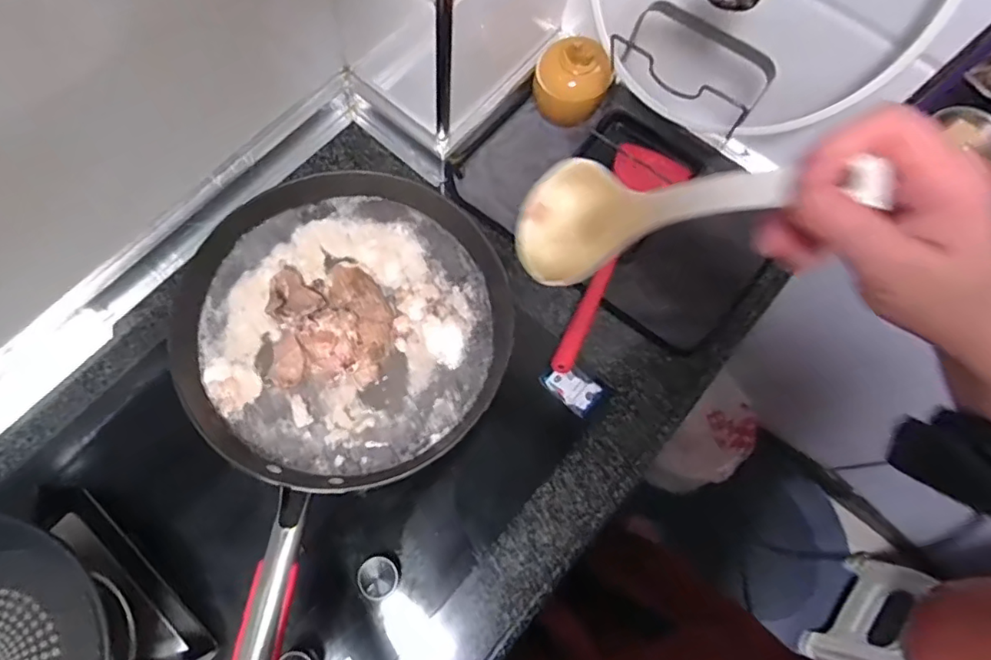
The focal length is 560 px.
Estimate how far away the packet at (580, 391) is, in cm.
63.4
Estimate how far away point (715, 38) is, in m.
0.530
